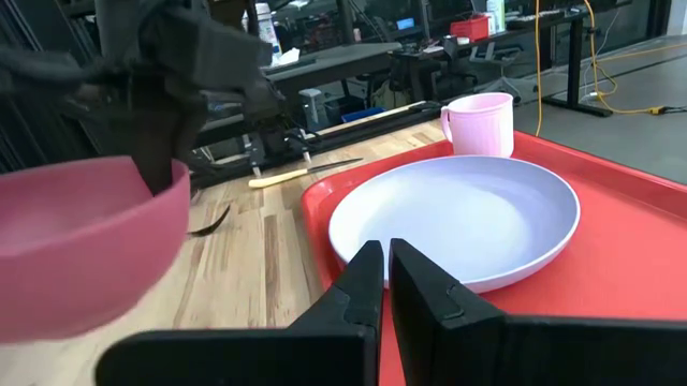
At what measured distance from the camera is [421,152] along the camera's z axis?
575mm

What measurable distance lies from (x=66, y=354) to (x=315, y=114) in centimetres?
330.3

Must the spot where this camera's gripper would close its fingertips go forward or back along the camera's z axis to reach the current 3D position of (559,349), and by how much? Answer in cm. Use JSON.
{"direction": "back", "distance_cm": 7.5}

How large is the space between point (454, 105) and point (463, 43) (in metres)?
2.369

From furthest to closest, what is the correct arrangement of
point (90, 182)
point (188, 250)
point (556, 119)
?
point (556, 119), point (188, 250), point (90, 182)

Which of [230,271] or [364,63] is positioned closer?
[230,271]

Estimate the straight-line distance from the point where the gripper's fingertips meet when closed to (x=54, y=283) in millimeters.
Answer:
149

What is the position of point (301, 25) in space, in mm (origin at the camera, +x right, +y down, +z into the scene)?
(-474, -1619, 3310)

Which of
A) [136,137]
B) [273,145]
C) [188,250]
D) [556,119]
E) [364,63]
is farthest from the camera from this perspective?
[556,119]

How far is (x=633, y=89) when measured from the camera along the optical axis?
329.5 centimetres

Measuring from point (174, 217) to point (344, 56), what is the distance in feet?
3.701

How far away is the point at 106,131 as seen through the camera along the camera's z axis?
0.222 meters

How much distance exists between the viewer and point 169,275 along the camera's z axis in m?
0.450

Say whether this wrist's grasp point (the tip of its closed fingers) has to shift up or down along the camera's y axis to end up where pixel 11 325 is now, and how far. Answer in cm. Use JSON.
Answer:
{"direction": "down", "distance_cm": 4.0}

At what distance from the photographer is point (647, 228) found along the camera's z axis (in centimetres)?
32.1

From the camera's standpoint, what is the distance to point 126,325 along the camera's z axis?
1.229ft

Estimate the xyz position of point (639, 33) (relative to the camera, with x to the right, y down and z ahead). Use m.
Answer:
(3.701, -2.063, 4.422)

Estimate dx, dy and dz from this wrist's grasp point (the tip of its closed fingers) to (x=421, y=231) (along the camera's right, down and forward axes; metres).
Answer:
(0.069, 0.023, 0.285)

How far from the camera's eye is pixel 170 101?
0.230 meters

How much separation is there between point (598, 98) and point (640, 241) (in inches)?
150.28

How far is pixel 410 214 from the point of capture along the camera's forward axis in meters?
0.428

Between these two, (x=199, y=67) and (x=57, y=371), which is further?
(x=57, y=371)

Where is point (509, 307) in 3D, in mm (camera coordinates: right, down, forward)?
(128, 91, 279)

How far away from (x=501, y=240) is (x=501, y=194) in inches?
3.38

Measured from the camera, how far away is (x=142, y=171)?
24.0cm

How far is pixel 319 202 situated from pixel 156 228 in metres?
0.349
